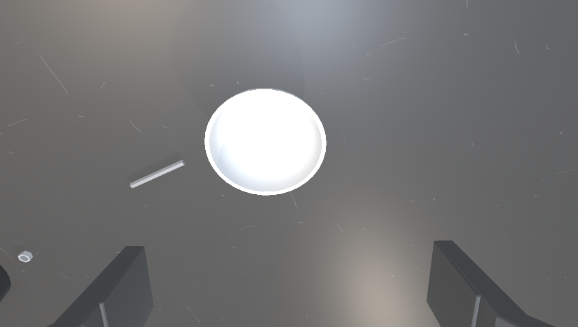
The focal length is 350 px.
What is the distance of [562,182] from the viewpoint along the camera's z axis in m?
0.313

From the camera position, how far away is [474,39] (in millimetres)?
245

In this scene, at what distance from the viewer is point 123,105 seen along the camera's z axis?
264 mm

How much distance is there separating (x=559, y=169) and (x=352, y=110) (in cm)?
19.5

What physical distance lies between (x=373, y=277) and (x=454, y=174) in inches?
5.62

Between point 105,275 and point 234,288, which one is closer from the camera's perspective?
point 105,275

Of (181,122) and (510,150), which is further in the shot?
(510,150)

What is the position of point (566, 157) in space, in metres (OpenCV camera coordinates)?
(0.235, -0.005, 0.299)

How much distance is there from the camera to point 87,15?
0.754 feet

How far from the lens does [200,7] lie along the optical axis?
0.751 ft

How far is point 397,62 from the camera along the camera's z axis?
0.826 feet

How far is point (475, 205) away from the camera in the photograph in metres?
0.325

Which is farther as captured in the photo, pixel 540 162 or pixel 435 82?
pixel 540 162

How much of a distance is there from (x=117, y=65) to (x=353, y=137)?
18.3 centimetres

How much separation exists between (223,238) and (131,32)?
0.195m

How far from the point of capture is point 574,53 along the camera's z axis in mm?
252

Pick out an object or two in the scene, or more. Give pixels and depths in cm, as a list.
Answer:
- nut (25, 256): 33.8 cm
- bowl (265, 141): 27.9 cm

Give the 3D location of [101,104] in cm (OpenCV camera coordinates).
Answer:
(-14.0, -4.4, 26.3)
